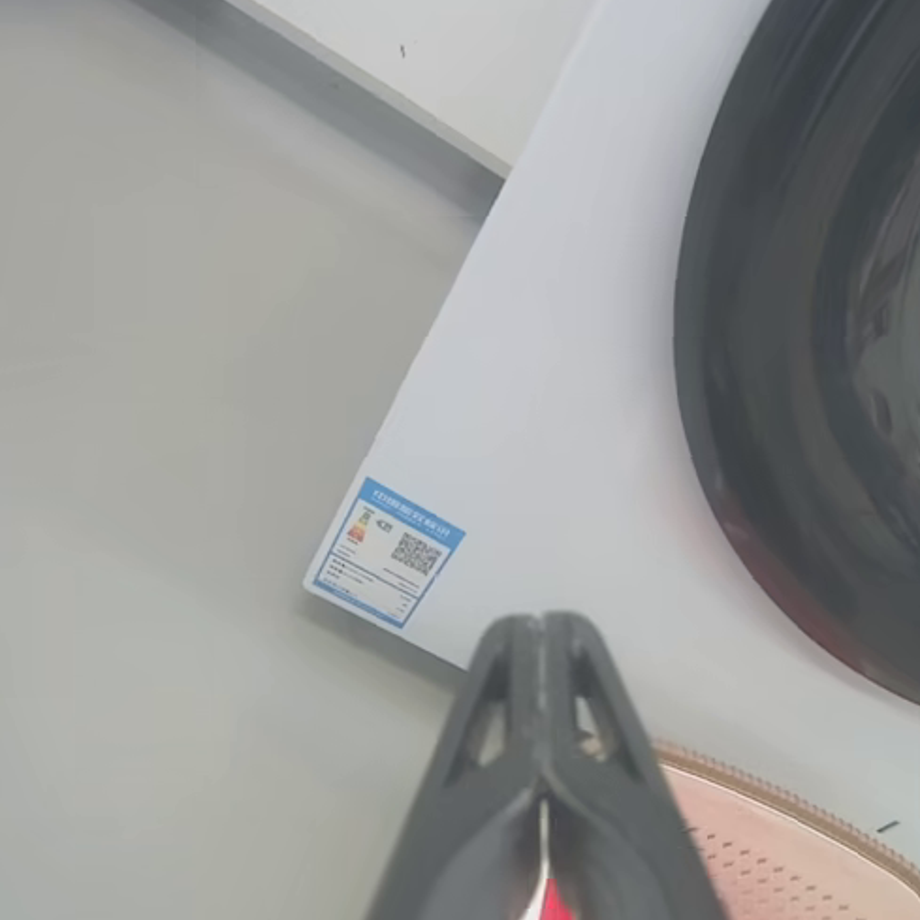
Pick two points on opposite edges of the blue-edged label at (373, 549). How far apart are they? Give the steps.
True size ≈ 6.9 cm
Edge pixels: (338, 530), (431, 582)
Size in the image = √((431 - 338)² + (582 - 530)²) = 107 px
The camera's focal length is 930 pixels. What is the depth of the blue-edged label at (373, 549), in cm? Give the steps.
Depth = focal length × true size / size in the image = 930 × 6.9 / 107 = 60.0 cm
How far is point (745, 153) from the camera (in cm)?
36.2
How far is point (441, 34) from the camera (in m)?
1.047
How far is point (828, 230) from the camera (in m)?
0.380
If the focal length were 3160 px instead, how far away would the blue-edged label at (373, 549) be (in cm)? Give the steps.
Depth = focal length × true size / size in the image = 3160 × 6.9 / 107 = 203.8 cm
